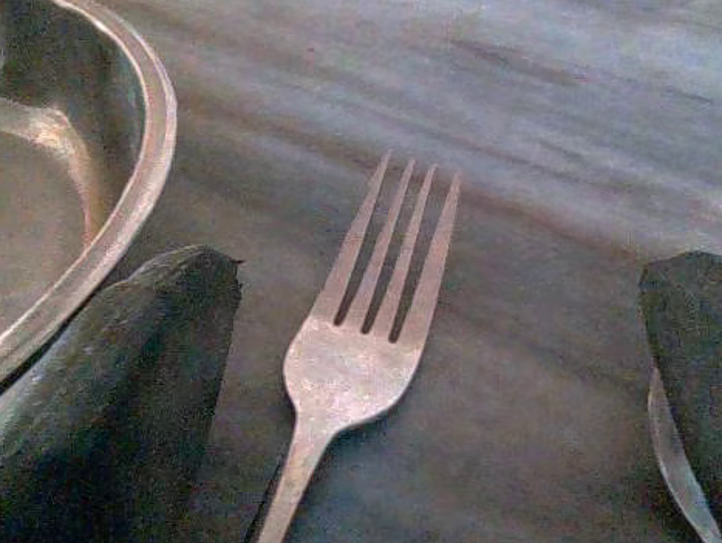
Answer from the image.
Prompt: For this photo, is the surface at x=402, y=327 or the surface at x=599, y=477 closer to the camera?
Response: The surface at x=599, y=477.

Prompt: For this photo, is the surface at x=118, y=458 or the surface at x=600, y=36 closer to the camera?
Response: The surface at x=118, y=458.

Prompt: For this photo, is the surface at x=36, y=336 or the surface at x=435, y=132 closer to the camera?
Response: The surface at x=36, y=336.

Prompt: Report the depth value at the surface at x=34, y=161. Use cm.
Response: Approx. 15.4 cm.

